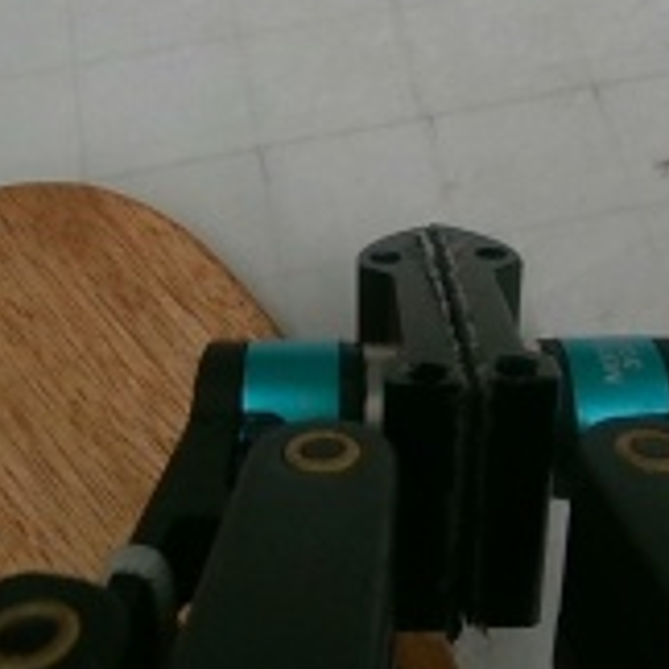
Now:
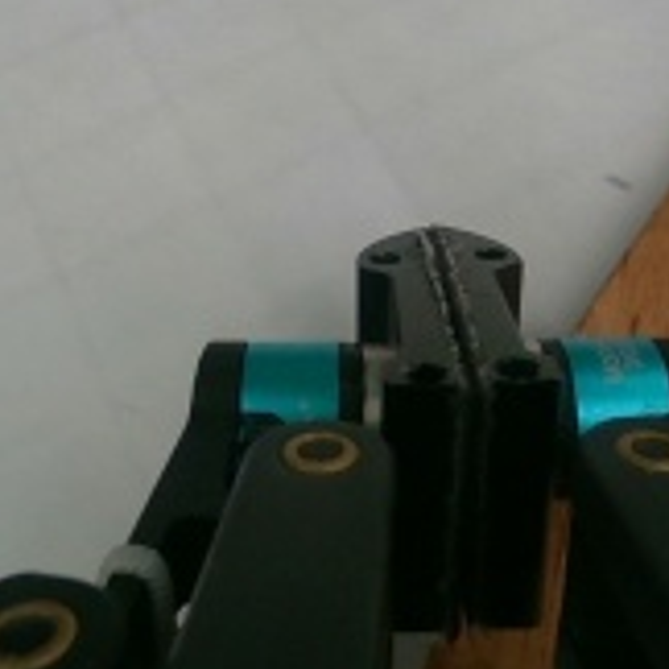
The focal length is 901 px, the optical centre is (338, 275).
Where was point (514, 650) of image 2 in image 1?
moved
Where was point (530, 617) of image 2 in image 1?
on the gripper
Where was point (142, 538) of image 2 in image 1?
on the gripper
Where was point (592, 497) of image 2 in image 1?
on the gripper
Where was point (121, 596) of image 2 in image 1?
on the gripper
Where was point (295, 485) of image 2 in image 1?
on the gripper
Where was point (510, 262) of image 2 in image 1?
on the gripper
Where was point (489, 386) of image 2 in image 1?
on the gripper
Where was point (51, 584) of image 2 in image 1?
on the gripper
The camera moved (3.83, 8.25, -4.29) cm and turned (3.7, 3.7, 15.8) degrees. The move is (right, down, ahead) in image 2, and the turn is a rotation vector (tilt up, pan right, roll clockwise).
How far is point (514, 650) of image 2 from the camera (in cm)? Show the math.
Match in image 1: it moved, so can't triangulate
Depth by eye ≈ 8.2 cm
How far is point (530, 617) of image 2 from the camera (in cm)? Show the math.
Match in image 1: it moves with the camera, so can't triangulate
Depth by eye ≈ 7.5 cm
